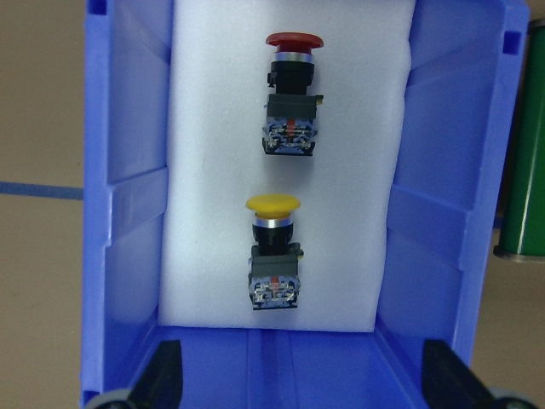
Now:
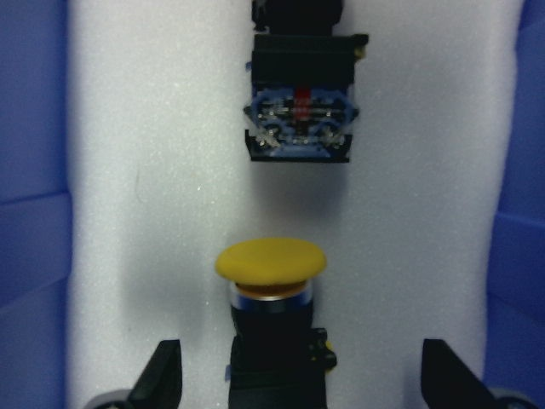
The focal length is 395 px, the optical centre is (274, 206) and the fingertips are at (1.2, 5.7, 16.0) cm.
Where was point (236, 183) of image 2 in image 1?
[255, 165]
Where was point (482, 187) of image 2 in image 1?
[384, 170]
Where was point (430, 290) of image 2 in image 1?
[356, 225]
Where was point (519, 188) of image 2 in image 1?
[405, 173]
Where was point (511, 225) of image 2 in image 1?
[399, 192]
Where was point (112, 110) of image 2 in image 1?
[192, 124]
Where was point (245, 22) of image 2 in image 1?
[263, 80]
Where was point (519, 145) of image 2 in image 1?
[402, 149]
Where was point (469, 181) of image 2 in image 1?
[377, 167]
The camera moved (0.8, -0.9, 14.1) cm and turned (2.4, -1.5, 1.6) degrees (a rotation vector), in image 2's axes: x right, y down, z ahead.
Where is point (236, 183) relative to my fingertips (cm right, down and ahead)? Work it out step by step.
Match in image 1: (255, 165)
Lens distortion: small
Without the rotation = (255, 165) rotated by (-2.4, 1.5, -1.6) degrees = (265, 182)
Shift in x = 265 - 236 = 29 px
Pixels from centre = 265 - 274 = -9 px
Depth = (focal length × move right - pixels from centre × move ahead) / shift = (395 × 0.8 - (-9) × 14.1) / 29 = (316 - (-126.9)) / 29 = 442.9 / 29 = 15.3 cm
Right of the camera = (x - centre x) × depth / focal length = (236 - 274) × 15.3 / 395 = -1.5 cm
Down from the camera = (y - centre y) × depth / focal length = (183 - 206) × 15.3 / 395 = -0.9 cm
From the fingertips = (right, down, depth) - fingertips = (-1.5, -0.9, 15.3) - (1.2, 5.7, 16.0) = (-2.7, -6.6, -0.7) cm
Between the fingers? no
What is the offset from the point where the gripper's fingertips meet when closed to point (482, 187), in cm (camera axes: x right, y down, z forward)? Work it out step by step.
Match in image 1: (384, 170)
Lens distortion: small
Without the rotation = (384, 170) rotated by (-2.4, 1.5, -1.6) degrees = (394, 183)
Shift in x = 394 - 482 = -88 px
Pixels from centre = 394 - 274 = 120 px
Depth = (focal length × move right - pixels from centre × move ahead) / shift = (395 × 0.8 - 120 × 14.1) / (-88) = (316 - 1692) / (-88) = -1376 / (-88) = 15.6 cm
Right of the camera = (x - centre x) × depth / focal length = (482 - 274) × 15.6 / 395 = 8.2 cm
Down from the camera = (y - centre y) × depth / focal length = (187 - 206) × 15.6 / 395 = -0.8 cm
From the fingertips = (right, down, depth) - fingertips = (8.2, -0.8, 15.6) - (1.2, 5.7, 16.0) = (7.0, -6.5, -0.4) cm
Between the fingers? no
